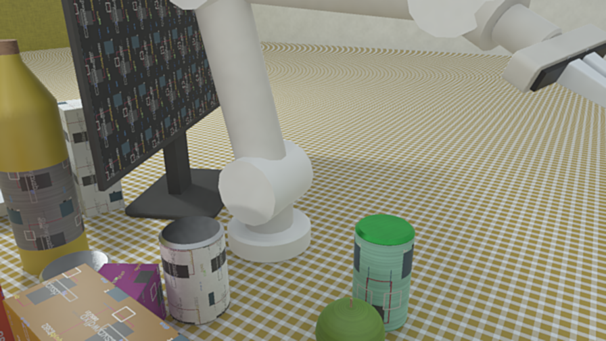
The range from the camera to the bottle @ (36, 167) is 0.560 metres.
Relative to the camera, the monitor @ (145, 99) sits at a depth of 0.660 metres.
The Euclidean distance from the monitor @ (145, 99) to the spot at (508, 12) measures 0.499 metres.
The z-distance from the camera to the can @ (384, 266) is 0.466 metres.
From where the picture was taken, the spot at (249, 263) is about 0.634 metres away.
